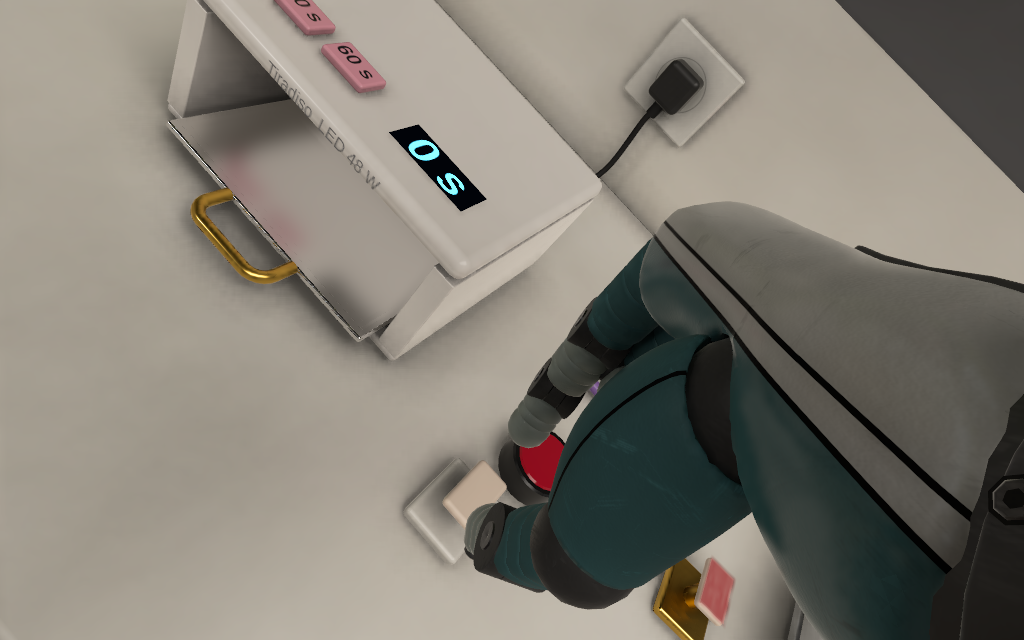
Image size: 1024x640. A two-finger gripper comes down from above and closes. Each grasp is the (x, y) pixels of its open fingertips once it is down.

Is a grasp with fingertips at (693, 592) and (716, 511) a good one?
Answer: No

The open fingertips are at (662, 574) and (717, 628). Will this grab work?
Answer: Yes

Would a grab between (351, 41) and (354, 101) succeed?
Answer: Yes

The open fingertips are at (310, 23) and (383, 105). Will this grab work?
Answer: No

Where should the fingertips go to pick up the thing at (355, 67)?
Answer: [[323, 74], [378, 66]]

